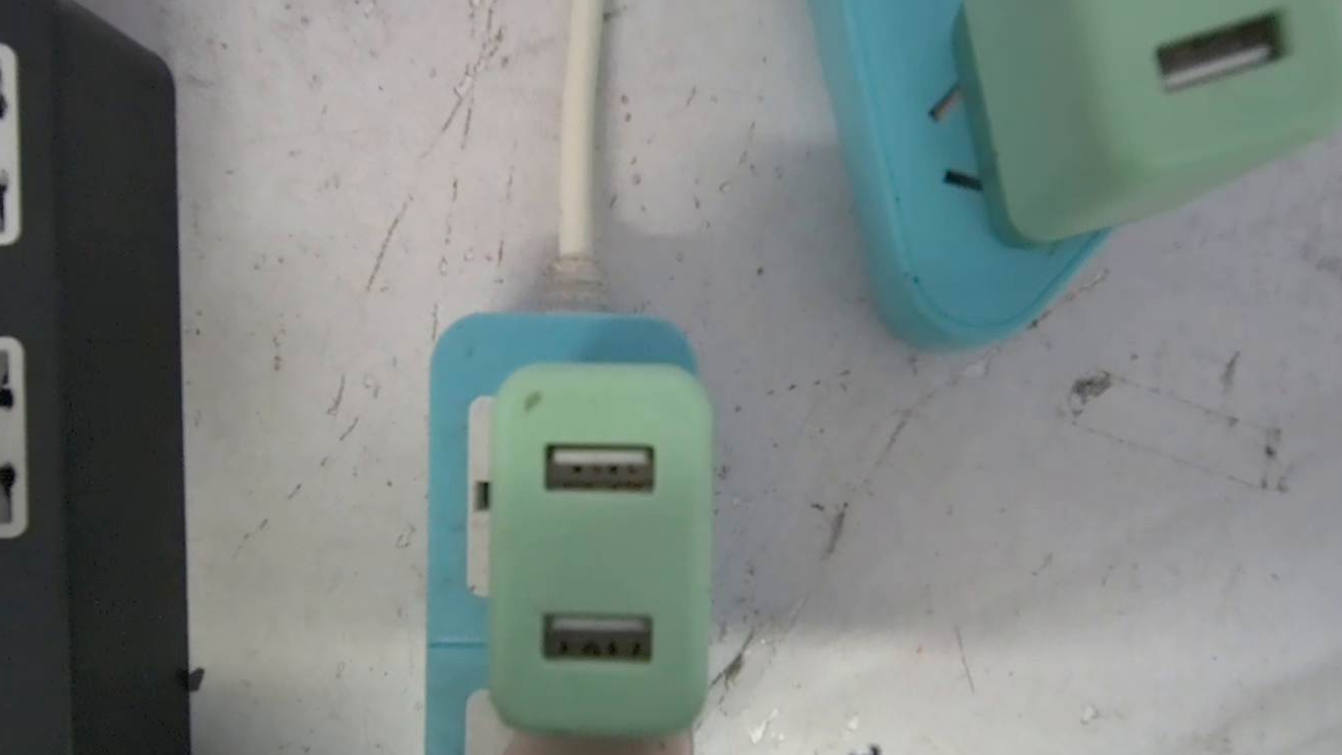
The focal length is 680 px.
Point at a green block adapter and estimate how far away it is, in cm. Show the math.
Position in the image: (602, 434)
Opposite edges: (489, 551), (711, 551)
Apparent size = 711 - 489 = 222 px
True size ≈ 2.5 cm
Depth = focal length · true size / apparent size = 680 · 2.5 / 222 = 7.7 cm
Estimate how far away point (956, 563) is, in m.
0.154
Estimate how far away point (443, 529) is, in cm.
12.3
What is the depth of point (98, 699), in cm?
12.9
